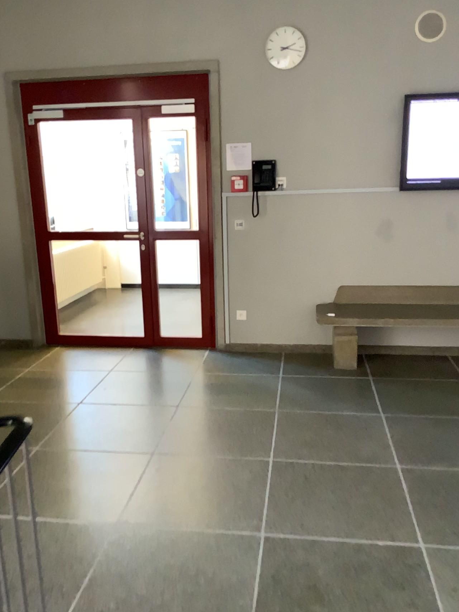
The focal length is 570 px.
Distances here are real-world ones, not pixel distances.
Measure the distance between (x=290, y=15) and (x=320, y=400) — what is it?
9.89ft

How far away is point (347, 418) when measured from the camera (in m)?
3.71

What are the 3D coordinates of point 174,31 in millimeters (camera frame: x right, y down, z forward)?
(-448, -2253, 4641)

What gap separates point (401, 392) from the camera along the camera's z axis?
415 cm

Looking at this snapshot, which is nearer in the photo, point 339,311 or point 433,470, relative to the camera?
point 433,470

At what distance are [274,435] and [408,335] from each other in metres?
1.73

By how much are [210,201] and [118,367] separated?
162cm

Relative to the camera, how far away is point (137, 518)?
8.80ft

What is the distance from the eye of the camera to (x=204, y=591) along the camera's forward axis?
2.21 metres

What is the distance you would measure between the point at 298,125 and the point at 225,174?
72cm

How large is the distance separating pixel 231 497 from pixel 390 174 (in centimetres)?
303

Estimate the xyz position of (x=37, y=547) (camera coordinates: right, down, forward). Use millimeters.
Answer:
(-837, 1057, 2454)

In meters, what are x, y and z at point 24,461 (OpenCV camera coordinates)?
(-1.06, 0.81, 2.91)

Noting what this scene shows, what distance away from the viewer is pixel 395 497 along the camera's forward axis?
283 cm

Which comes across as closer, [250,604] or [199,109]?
[250,604]

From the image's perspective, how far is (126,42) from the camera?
4.73 meters

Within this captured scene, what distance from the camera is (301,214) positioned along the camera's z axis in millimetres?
4844

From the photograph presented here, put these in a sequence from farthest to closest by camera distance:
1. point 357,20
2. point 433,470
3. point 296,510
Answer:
point 357,20
point 433,470
point 296,510

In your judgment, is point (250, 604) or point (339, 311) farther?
point (339, 311)

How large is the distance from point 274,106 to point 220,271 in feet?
4.70

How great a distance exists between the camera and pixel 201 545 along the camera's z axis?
8.15 feet

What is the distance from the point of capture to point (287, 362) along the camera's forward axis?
15.8 feet

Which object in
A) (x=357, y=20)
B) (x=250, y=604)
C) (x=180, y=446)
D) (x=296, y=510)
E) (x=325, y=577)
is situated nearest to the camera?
(x=250, y=604)
